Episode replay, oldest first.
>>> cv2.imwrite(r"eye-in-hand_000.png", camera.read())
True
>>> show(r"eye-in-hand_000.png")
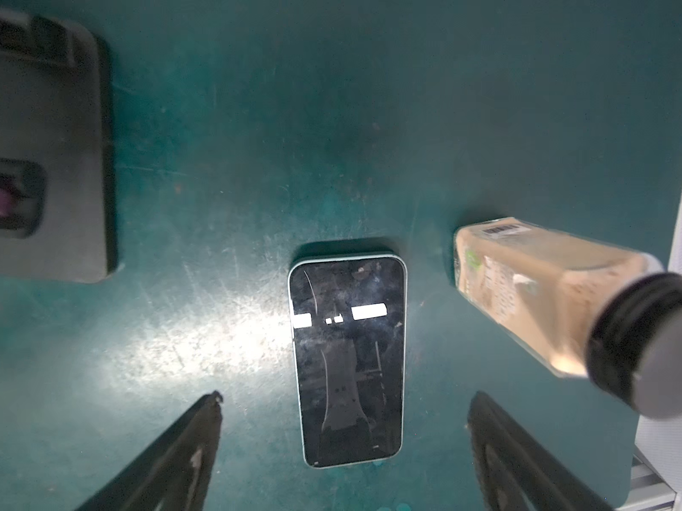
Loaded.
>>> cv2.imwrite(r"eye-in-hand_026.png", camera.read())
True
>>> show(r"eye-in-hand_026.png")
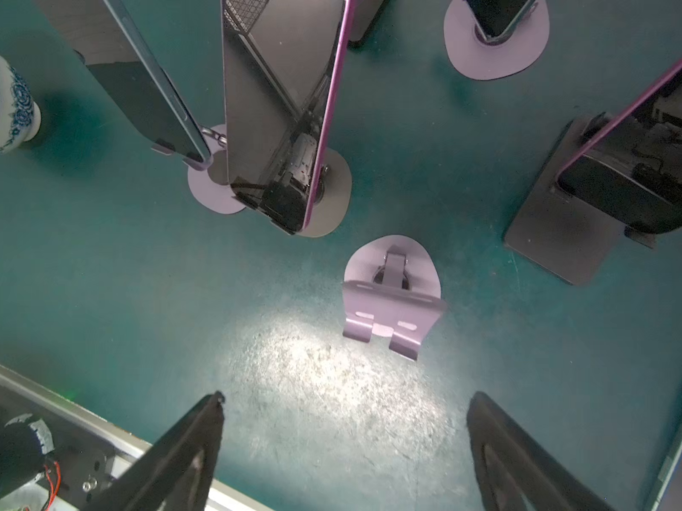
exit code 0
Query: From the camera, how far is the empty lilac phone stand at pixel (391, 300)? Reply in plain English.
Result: It's 15.4 centimeters away.
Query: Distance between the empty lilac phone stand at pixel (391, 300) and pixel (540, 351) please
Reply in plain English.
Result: Just about 16.8 centimeters.
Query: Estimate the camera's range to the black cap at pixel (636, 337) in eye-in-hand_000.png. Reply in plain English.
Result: That's 8.4 centimeters.
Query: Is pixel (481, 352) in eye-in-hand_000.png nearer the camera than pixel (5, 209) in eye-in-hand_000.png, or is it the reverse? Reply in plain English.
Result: Pixel (5, 209) in eye-in-hand_000.png is closer to the camera.
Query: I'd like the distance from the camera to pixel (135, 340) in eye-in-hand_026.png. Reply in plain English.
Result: 32.0 centimeters.
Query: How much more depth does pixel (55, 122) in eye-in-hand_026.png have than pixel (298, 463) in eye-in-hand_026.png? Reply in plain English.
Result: 6.0 centimeters farther.
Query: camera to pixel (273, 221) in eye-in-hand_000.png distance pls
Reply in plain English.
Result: Around 16.4 centimeters.
